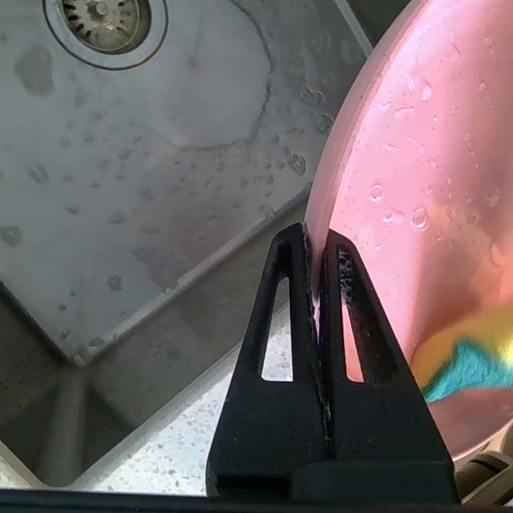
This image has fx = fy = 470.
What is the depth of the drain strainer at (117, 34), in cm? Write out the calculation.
Actual size ≈ 10.6 cm
Endpoints: (54, 34), (164, 34)
Apparent size = 164 − 54 = 110 px
Distance from the camera = focal length × actual size / apparent size = 470 × 10.6 / 110 = 45.3 cm
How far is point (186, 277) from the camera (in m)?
0.49
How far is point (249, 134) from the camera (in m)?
0.51
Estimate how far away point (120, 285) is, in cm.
46.7
